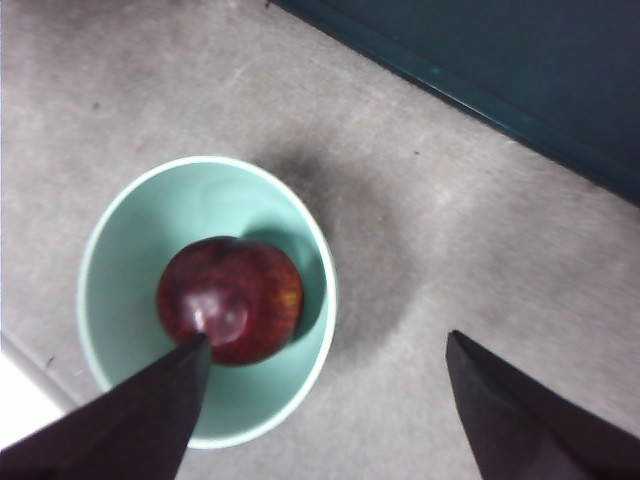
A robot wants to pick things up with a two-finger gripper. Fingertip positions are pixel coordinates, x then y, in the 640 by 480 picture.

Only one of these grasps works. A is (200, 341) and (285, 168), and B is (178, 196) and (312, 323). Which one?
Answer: A

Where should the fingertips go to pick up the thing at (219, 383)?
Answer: [[204, 343], [248, 156]]

